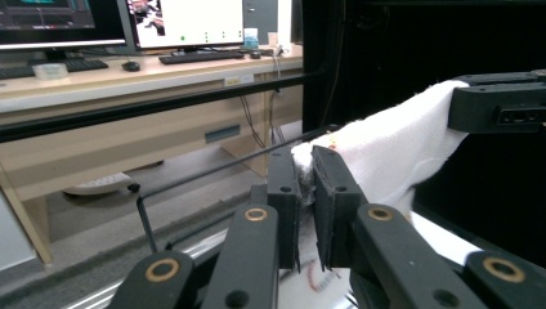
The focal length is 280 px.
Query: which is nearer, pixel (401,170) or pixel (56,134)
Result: pixel (401,170)
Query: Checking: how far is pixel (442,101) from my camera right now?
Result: 145 mm
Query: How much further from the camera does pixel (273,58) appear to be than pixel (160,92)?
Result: 333 mm
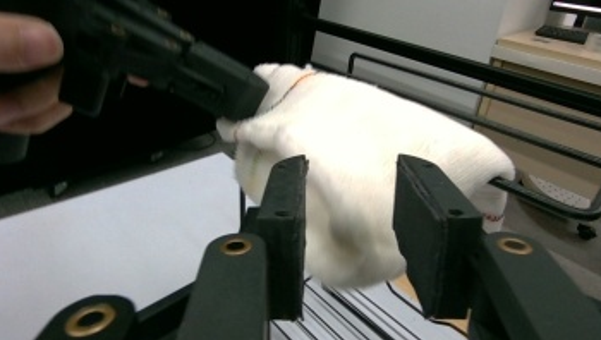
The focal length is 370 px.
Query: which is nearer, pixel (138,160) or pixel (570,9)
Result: pixel (570,9)
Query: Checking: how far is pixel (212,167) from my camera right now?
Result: 628 mm
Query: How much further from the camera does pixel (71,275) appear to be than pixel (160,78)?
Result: 246 mm
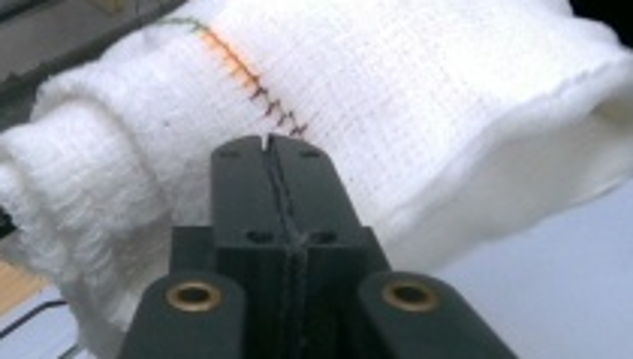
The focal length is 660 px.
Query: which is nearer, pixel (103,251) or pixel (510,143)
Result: pixel (103,251)
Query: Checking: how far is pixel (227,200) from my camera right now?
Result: 86 mm
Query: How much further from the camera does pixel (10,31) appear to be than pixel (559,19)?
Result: 1408 mm
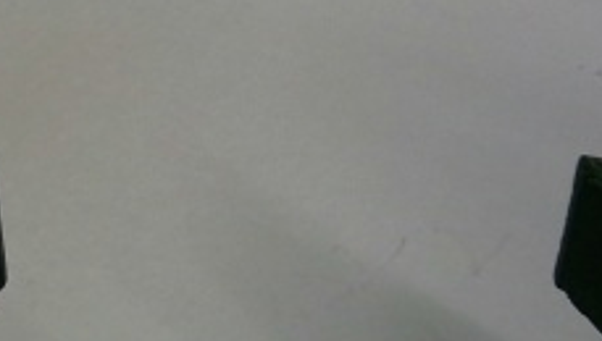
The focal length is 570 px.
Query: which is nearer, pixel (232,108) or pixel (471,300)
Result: pixel (471,300)
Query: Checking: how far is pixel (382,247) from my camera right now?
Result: 154 mm
